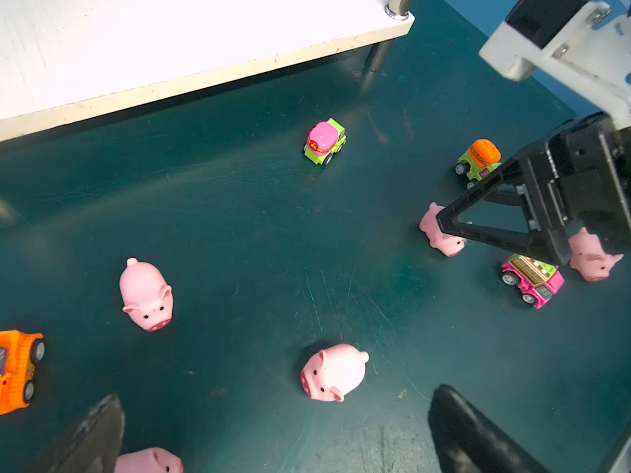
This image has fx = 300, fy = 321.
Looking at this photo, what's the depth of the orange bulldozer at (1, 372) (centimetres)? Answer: The depth is 17.8 centimetres.
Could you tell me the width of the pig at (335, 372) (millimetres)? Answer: It's about 46 millimetres across.
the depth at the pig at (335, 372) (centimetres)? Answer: I'd say 21.3 centimetres.
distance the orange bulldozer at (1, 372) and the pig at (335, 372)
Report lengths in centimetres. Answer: Approximately 20.6 centimetres.
